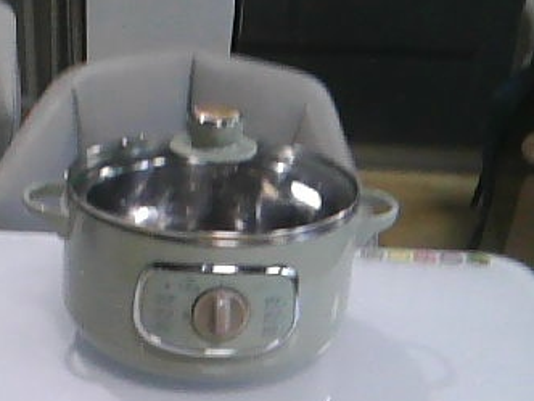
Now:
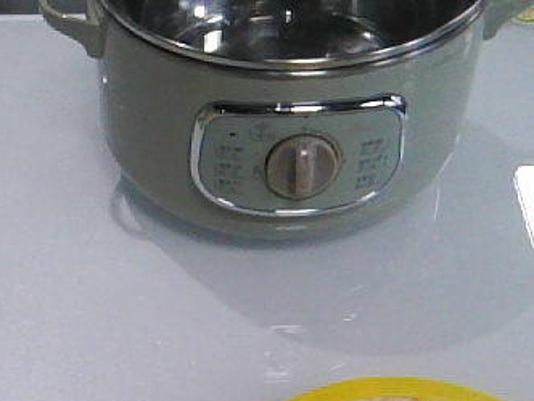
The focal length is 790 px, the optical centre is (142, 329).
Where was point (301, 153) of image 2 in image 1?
[219, 303]
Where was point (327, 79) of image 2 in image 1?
[238, 249]
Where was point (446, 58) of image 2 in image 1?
[326, 248]
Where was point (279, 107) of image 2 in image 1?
[203, 268]
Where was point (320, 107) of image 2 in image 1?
[234, 269]
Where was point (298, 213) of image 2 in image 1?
[218, 354]
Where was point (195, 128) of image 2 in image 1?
[138, 282]
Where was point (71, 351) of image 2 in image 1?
out of view
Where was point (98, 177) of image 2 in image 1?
[56, 340]
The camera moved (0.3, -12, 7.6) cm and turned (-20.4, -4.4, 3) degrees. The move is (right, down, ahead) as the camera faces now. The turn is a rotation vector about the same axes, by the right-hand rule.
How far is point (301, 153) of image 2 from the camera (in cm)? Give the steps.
Same point in image 1: (219, 303)
Lens distortion: small
With the camera's turn undone = (219, 303) rotated by (20.4, 4.4, -3) degrees = (281, -3)
Shift in y = -3 - 153 = -156 px
Pixels from centre = -3 - 329 = -332 px
Depth = (focal length * move down - pixels from centre * move ahead) / shift = (790 * (-12) - (-332) * 7.6) / (-156) = (-9480 - (-2523.2)) / (-156) = -6956.8 / (-156) = 44.6 cm
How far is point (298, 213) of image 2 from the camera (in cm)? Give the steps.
Same point in image 1: (218, 354)
Lens distortion: small
With the camera's turn undone = (218, 354) rotated by (20.4, 4.4, -3) degrees = (280, 56)
Shift in y = 56 - 213 = -157 px
Pixels from centre = 56 - 329 = -273 px
Depth = (focal length * move down - pixels from centre * move ahead) / shift = (790 * (-12) - (-273) * 7.6) / (-157) = (-9480 - (-2074.8)) / (-157) = -7405.2 / (-157) = 47.2 cm
